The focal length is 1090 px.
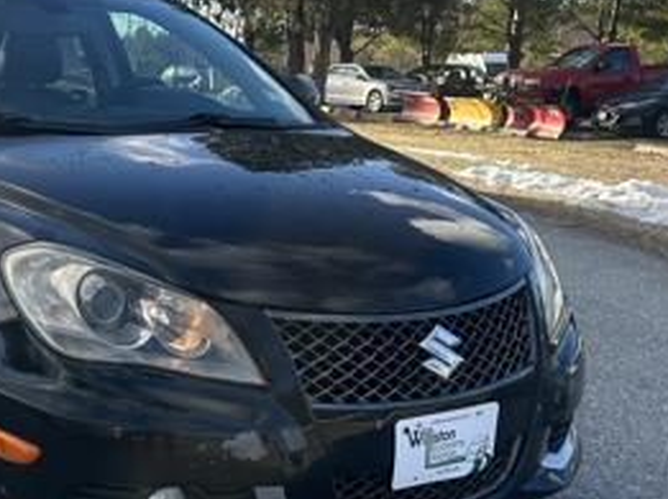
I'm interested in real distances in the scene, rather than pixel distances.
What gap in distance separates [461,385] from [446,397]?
7 centimetres

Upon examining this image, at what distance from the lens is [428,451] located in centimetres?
264

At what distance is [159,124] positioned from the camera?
3585 millimetres

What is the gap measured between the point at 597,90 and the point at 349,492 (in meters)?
23.4

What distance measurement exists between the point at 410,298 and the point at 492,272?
359mm

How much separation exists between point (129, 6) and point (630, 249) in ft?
20.1

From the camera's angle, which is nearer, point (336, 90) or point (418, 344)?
point (418, 344)

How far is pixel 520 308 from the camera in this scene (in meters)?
3.00

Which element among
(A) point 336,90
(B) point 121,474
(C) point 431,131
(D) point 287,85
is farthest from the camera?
(A) point 336,90

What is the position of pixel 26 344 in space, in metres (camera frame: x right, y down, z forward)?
(-0.71, 0.21, 2.46)

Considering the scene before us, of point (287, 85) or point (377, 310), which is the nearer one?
point (377, 310)

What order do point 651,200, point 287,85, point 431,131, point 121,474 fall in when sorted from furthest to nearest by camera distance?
point 431,131
point 651,200
point 287,85
point 121,474

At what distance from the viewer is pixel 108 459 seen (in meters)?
2.37

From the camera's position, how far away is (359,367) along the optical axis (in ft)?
8.39

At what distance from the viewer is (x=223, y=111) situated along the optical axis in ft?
12.8

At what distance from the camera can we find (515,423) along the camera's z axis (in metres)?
2.88

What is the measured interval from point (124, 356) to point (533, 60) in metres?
49.3

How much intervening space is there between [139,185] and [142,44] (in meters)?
1.37

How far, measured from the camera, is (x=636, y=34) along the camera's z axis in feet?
159

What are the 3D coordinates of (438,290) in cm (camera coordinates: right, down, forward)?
(25, 10, 275)

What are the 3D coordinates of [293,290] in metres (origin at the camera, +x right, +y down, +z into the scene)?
(-0.10, 0.10, 2.55)

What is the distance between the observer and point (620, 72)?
25366 mm

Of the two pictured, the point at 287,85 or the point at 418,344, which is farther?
the point at 287,85
